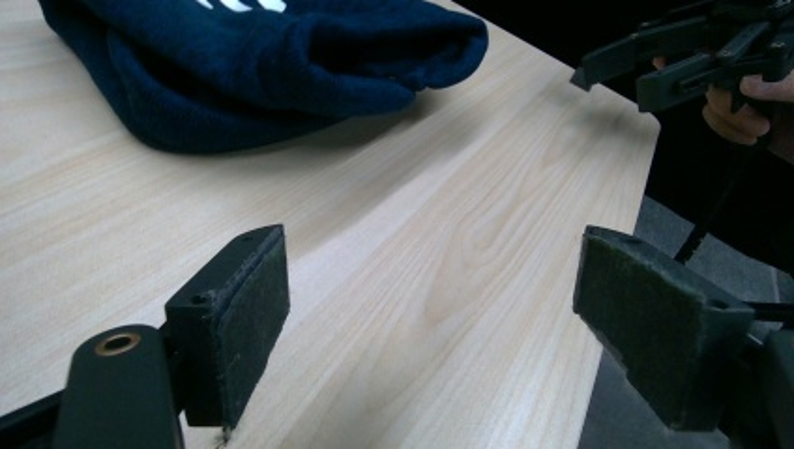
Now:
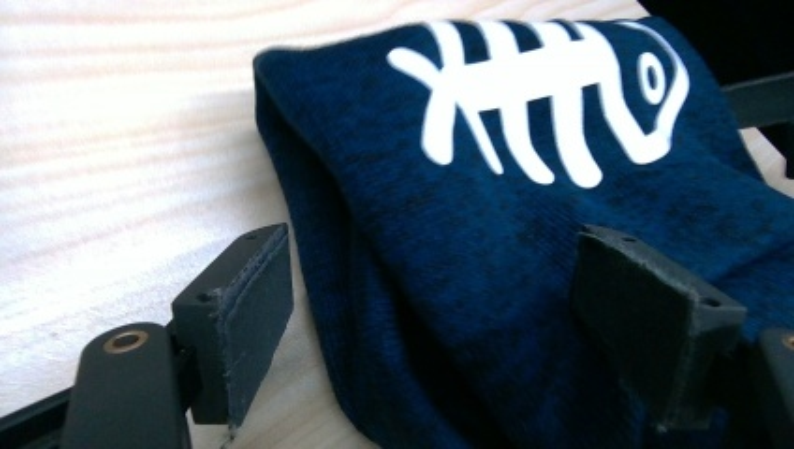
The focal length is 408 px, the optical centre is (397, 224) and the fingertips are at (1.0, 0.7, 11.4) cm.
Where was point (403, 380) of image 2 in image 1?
[159, 93]
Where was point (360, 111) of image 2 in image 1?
out of view
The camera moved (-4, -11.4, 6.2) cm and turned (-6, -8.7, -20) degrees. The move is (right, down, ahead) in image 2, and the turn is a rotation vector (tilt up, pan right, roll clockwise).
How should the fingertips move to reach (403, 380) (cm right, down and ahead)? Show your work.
Same point in image 1: (159, 93)
Lens distortion: small
Without the rotation = (159, 93) rotated by (6, 8.7, 20) degrees = (289, -8)
Disparity in y = -8 - 380 = -388 px
Pixels from centre = -8 - 224 = -232 px
Depth = (focal length · move down - pixels from centre · move ahead) / disparity = (408 · (-11.4) - (-232) · 6.2) / (-388) = (-4651.2 - (-1438.4)) / (-388) = -3212.8 / (-388) = 8.3 cm
Right of the camera = (x - centre x) · depth / focal length = (403 - 397) · 8.3 / 408 = 0.1 cm
Down from the camera = (y - centre y) · depth / focal length = (380 - 224) · 8.3 / 408 = 3.2 cm
From the fingertips = (right, down, depth) - fingertips = (0.1, 3.2, 8.3) - (1.0, 0.7, 11.4) = (-0.9, 2.5, -3.1) cm
Between the fingers? maybe
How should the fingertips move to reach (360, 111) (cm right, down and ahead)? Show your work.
Same point in image 1: out of view, so can't triangulate
Estimated depth ≈ 10.6 cm
Right of the camera = (x - centre x) · depth / focal length = (360 - 397) · 10.6 / 408 = -1.0 cm
Down from the camera = (y - centre y) · depth / focal length = (111 - 224) · 10.6 / 408 = -2.9 cm
From the fingertips = (right, down, depth) - fingertips = (-1.0, -2.9, 10.6) - (1.0, 0.7, 11.4) = (-2.0, -3.6, -0.8) cm
Between the fingers? no
